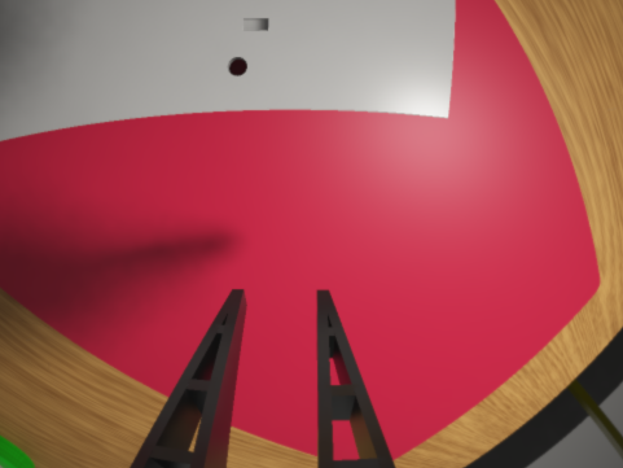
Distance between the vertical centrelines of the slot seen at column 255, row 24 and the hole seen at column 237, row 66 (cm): 1.5 centimeters
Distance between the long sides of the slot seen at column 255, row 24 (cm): 0.4 centimeters
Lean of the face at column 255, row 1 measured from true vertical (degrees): 90°
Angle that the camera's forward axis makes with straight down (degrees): 28°
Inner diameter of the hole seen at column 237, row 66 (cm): 0.7 centimeters
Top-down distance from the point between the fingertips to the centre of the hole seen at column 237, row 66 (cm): 7.2 centimeters
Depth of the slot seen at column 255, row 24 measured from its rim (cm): 0.4 centimeters
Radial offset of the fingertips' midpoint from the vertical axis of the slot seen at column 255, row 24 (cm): 8.5 centimeters
